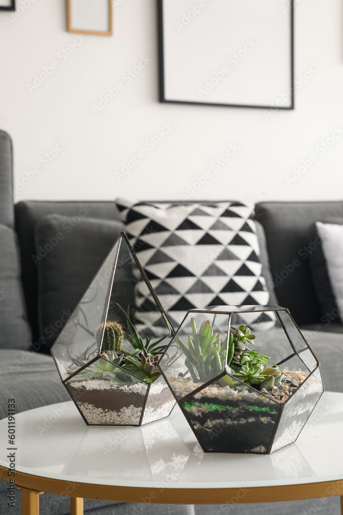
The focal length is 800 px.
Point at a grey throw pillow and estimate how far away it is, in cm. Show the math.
Location: (67, 265)
Edge pixels: (39, 349), (85, 218)
Size in the image = √((85 - 39)² + (349 - 218)²) = 139 px
Actual size ≈ 34.7 cm
Depth = focal length × actual size / size in the image = 800 × 34.7 / 139 = 199.7 cm
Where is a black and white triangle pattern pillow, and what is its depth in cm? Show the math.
Location: (195, 254)
Edge pixels: (121, 217), (265, 282)
Size in the image = √((265 - 121)² + (282 - 217)²) = 158 px
Actual size ≈ 39.6 cm
Depth = focal length × actual size / size in the image = 800 × 39.6 / 158 = 200.5 cm
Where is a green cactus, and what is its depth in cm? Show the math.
Location: (205, 353)
Edge pixels: (202, 322), (208, 380)
Size in the image = √((208 - 202)² + (380 - 322)²) = 58 px
Actual size ≈ 7.8 cm
Depth = focal length × actual size / size in the image = 800 × 7.8 / 58 = 107.6 cm
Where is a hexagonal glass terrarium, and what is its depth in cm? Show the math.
Location: (115, 345)
Edge pixels: (115, 424), (122, 233)
Size in the image = √((122 - 115)² + (424 - 233)²) = 191 px
Actual size ≈ 28.8 cm
Depth = focal length × actual size / size in the image = 800 × 28.8 / 191 = 120.6 cm
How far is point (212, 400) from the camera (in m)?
1.071
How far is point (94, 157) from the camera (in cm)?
233.8
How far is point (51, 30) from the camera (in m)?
2.278
